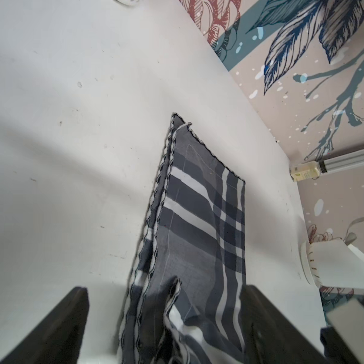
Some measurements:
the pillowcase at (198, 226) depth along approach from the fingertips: 14.7 centimeters.
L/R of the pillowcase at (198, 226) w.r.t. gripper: Right.
